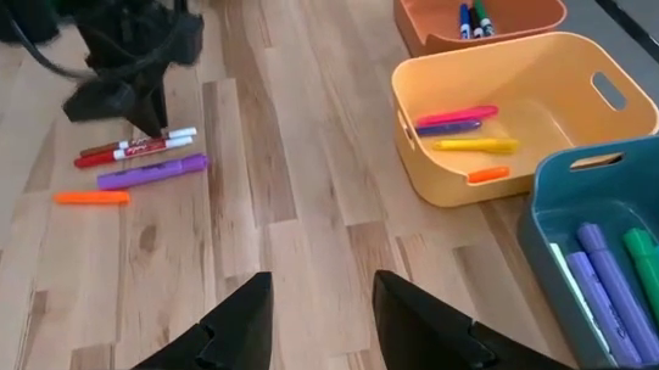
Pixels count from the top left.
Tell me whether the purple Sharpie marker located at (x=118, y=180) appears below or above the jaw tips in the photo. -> The purple Sharpie marker located at (x=118, y=180) appears above the jaw tips in the photo.
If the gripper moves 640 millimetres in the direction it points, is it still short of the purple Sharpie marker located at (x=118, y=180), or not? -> No
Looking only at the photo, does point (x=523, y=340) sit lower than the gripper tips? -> Yes.
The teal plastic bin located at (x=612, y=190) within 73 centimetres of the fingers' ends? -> Yes
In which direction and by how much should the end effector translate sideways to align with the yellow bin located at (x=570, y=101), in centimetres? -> Should be 28.3 centimetres to the right.
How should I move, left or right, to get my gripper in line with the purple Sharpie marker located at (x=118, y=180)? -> Easy: left.
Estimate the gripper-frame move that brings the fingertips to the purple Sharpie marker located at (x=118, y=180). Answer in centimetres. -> It's 19.6 centimetres to the left, 5.6 centimetres down and 31.9 centimetres forward.
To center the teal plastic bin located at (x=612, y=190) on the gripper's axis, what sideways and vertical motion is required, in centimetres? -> To center the teal plastic bin located at (x=612, y=190) on the tool axis, the gripper moves 28.7 centimetres to the right and 4.6 centimetres down.
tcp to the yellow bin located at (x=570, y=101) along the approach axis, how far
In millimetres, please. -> About 330 millimetres, forward only.
